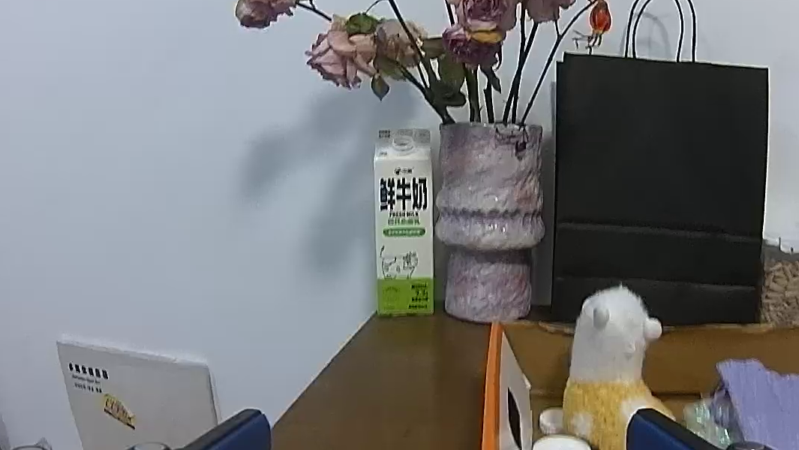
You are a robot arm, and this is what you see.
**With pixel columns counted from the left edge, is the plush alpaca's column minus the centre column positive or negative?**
Positive

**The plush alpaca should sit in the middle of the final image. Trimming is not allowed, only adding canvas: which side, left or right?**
Right

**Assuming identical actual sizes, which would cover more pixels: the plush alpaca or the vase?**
The plush alpaca

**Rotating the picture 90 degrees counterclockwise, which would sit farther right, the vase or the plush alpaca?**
The plush alpaca

